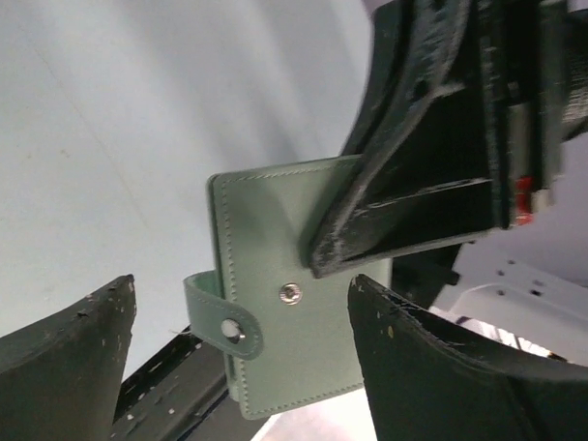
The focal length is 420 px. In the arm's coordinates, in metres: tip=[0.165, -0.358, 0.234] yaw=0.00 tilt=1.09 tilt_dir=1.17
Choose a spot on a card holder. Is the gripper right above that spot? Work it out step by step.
Card holder: at (266, 311)
Spot straight below the gripper: (220, 284)
Error right in the picture: about 0.020 m
Error up in the picture: about -0.011 m
Picture right, in the arm's axes = (cos(yaw), sin(yaw)) = (cos(0.00), sin(0.00)) = (1.000, 0.000)
Picture up, in the arm's axes = (-sin(yaw), cos(yaw)) = (0.000, 1.000)
Move = error right * picture right + error up * picture up = 0.020 * (1.000, 0.000) + (-0.011) * (0.000, 1.000) = (0.020, -0.011) m
Goal = tip + move = (0.165, -0.358) + (0.020, -0.011) = (0.185, -0.369) m
Length of the move = sqrt(0.020^2 + (-0.011)^2) = 0.023 m
Lined up (within 0.02 m)? 0.023 >= 0.02, so no
